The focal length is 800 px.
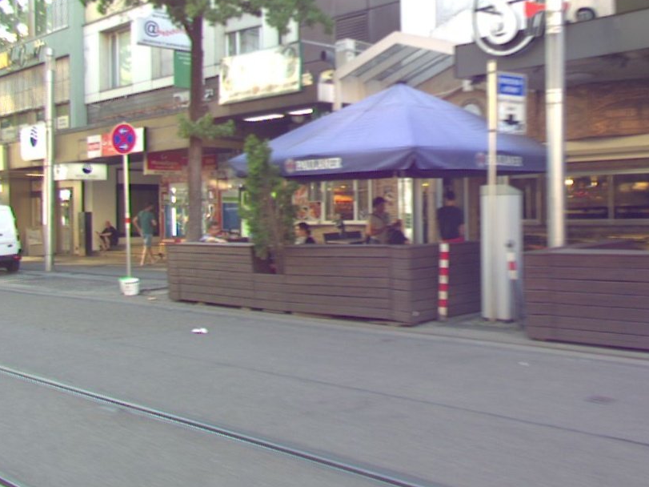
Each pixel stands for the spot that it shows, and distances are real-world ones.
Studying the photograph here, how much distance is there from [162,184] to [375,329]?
627 inches

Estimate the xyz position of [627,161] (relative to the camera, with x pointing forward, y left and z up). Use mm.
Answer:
(13064, -5182, 1356)

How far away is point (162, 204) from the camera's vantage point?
980 inches

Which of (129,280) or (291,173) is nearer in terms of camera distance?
(291,173)

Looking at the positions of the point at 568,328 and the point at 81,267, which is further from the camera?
the point at 81,267

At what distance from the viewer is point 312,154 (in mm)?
11576

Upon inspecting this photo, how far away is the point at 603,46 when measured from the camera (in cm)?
1071

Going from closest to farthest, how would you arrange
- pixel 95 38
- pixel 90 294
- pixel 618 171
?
pixel 618 171 → pixel 90 294 → pixel 95 38

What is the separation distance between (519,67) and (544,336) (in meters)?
5.05

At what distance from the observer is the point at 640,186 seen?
18.6 metres

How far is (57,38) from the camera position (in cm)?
2931

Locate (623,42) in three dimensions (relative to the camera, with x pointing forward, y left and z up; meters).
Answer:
(10.44, -4.10, 2.70)

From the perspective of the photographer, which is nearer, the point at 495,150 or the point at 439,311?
the point at 439,311

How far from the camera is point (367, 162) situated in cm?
1077

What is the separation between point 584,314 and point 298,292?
15.4 ft

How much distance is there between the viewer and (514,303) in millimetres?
9770

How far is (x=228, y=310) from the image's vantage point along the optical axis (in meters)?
12.9

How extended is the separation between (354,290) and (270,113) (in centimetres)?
795

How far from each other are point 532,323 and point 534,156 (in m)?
3.54

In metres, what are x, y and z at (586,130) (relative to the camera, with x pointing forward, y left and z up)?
(13.04, -4.43, 1.87)

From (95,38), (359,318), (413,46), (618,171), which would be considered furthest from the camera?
(95,38)

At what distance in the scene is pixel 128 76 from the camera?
89.0 feet

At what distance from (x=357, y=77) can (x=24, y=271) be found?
12851 millimetres
